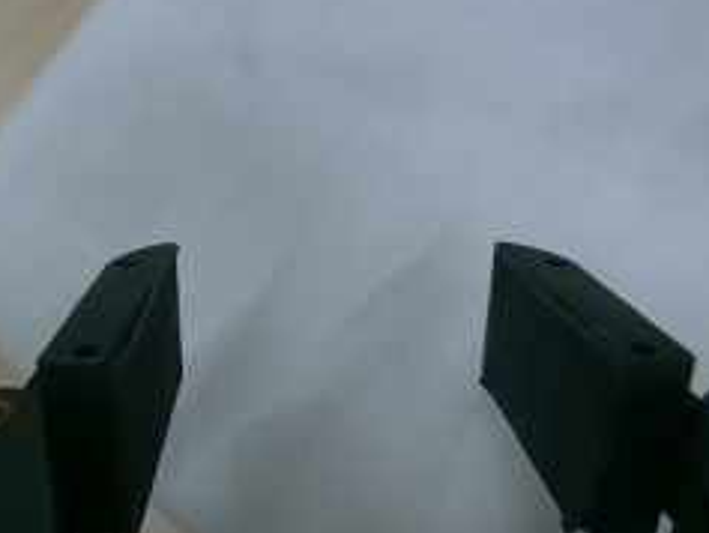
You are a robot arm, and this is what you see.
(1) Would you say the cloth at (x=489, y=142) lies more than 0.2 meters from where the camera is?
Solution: Nope
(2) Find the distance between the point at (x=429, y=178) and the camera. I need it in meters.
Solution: Estimated at 0.153 meters.
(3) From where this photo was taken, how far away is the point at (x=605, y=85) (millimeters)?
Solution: Somewhere near 162 millimeters.
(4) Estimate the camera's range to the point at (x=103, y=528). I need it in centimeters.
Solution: It's roughly 7.1 centimeters from the lens.
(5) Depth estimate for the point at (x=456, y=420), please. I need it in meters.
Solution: 0.136 meters, roughly.
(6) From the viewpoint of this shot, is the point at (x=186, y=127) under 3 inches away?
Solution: Nope
